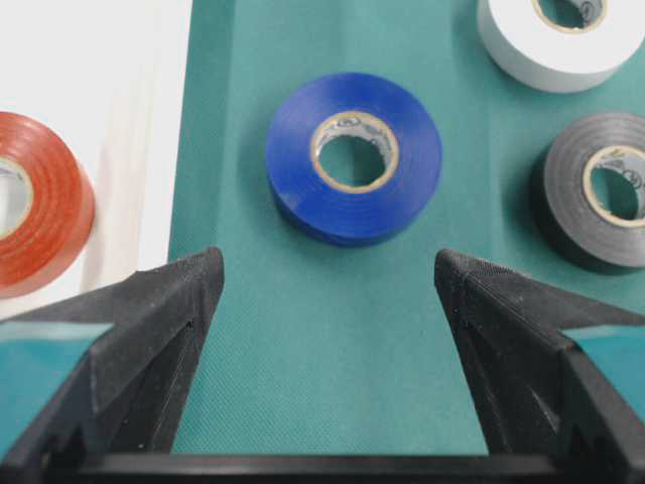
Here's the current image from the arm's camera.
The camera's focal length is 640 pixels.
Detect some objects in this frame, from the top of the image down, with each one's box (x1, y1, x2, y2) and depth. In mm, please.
white tape roll: [478, 0, 645, 93]; 284 mm
blue tape roll: [266, 73, 441, 246]; 272 mm
red tape roll: [0, 112, 94, 298]; 245 mm
black tape roll: [534, 113, 645, 268]; 274 mm

